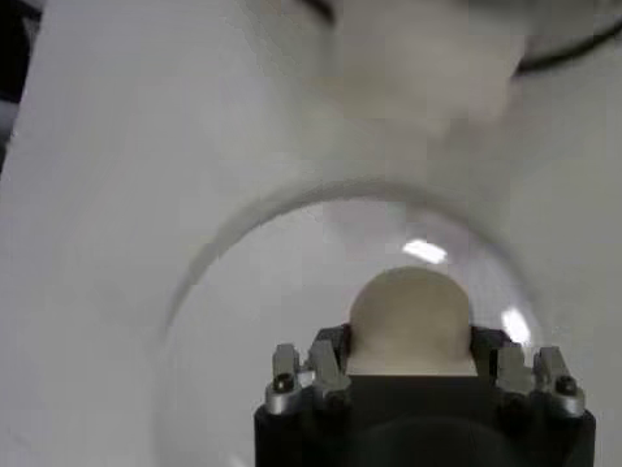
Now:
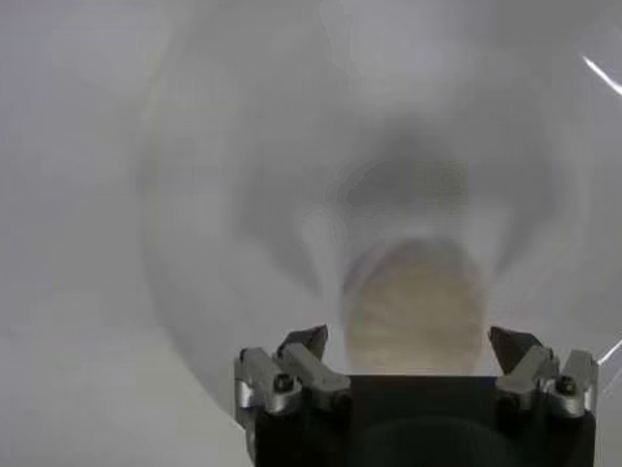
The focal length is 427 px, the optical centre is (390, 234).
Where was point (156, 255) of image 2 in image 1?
[158, 399]
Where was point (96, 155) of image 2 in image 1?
[131, 311]
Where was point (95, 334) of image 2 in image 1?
[92, 446]
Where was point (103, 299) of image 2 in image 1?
[106, 420]
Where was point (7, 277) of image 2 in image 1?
[36, 391]
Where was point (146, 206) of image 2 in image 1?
[160, 362]
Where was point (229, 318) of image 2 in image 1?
[199, 452]
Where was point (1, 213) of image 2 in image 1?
[48, 342]
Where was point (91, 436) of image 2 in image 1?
out of view
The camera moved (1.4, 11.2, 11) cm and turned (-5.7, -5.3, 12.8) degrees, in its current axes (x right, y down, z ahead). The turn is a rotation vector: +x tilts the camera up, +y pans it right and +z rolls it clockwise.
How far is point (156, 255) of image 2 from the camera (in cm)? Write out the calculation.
In image 1: (158, 399)
Lens distortion: small
Without the rotation = (158, 399) rotated by (5.7, 5.3, -12.8) degrees = (248, 386)
Shift in y = 386 - 255 = 131 px
Pixels from centre = 386 - 234 = 152 px
Depth = (focal length * move down - pixels from centre * move ahead) / shift = (427 * 11.2 - 152 * 11) / 131 = (4782.4 - 1672) / 131 = 3110.4 / 131 = 23.7 cm
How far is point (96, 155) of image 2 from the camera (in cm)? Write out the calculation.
In image 1: (131, 311)
Lens distortion: small
Without the rotation = (131, 311) rotated by (5.7, 5.3, -12.8) degrees = (203, 313)
Shift in y = 313 - 155 = 158 px
Pixels from centre = 313 - 234 = 79 px
Depth = (focal length * move down - pixels from centre * move ahead) / shift = (427 * 11.2 - 79 * 11) / 158 = (4782.4 - 869) / 158 = 3913.4 / 158 = 24.8 cm
